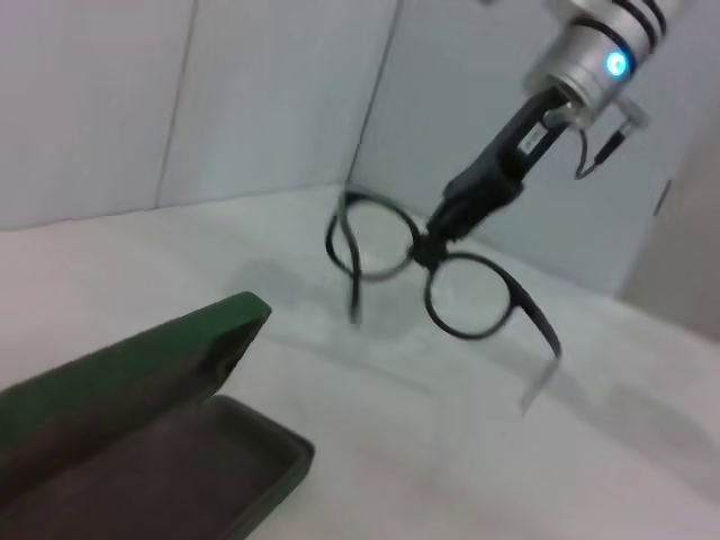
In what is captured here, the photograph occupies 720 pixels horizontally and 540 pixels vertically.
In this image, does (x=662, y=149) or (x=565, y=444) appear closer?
(x=565, y=444)

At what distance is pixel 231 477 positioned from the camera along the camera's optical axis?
31.9 centimetres

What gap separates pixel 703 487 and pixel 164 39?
0.521m

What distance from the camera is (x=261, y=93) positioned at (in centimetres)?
69.9

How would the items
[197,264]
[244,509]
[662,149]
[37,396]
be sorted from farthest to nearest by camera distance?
[662,149], [197,264], [244,509], [37,396]

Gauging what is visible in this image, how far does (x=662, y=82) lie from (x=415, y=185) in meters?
0.317

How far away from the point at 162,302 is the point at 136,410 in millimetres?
186

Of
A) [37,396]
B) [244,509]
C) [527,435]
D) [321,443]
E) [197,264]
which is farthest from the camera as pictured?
[197,264]

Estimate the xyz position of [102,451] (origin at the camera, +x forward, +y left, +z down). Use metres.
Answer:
(0.303, 0.110, 0.079)

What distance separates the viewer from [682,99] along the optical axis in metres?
0.772

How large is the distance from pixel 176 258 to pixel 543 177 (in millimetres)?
495

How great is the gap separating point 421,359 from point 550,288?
1.119 feet

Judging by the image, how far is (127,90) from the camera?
54.0 centimetres

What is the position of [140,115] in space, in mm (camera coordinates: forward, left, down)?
(563, 174, -129)

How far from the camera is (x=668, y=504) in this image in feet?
1.438

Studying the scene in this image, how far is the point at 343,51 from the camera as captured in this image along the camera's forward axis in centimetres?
81.7

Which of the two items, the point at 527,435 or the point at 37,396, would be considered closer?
the point at 37,396

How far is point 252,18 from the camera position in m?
0.641

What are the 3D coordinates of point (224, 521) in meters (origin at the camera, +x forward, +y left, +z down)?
(0.293, 0.054, 0.106)

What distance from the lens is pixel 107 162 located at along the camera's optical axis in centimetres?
55.4

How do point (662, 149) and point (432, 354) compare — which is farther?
point (662, 149)

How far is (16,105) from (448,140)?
22.16 inches

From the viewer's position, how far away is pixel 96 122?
1.724 feet
